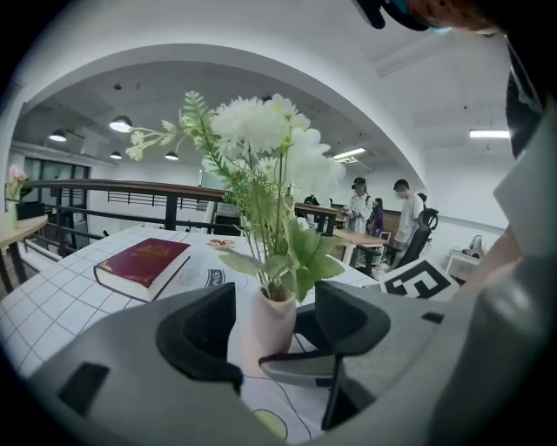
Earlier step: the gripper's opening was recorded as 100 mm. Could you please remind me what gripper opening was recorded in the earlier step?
The recorded gripper opening was 100 mm.

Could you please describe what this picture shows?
A gripper is positioned around a pale vase of white flowers on a grid-patterned table with a dark red book, while people stand in the background of a bright room.

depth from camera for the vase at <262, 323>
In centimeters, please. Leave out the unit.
10.5

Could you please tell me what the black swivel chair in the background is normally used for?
Sitting on

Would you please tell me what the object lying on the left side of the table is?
A dark red book

